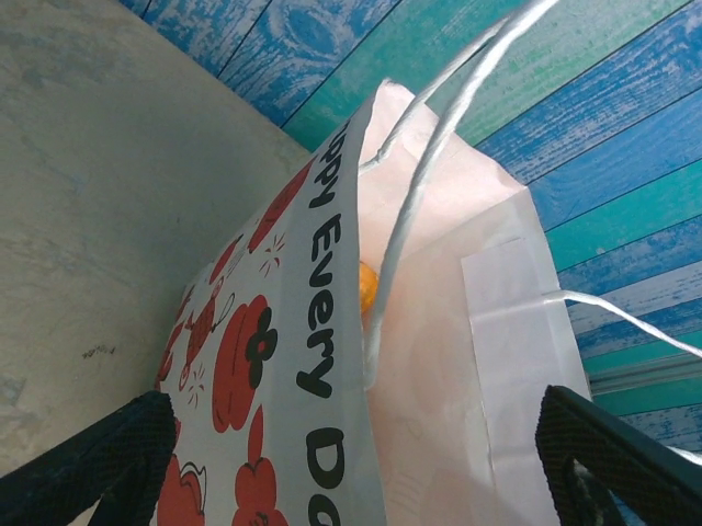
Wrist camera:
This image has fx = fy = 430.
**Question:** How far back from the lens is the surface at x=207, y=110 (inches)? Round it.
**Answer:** 18in

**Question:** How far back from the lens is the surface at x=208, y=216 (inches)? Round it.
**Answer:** 16in

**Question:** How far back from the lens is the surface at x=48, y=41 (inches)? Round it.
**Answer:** 15in

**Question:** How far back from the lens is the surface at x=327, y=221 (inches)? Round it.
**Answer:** 6in

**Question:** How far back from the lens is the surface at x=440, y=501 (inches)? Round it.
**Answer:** 9in

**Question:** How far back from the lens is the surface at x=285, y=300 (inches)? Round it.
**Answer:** 6in

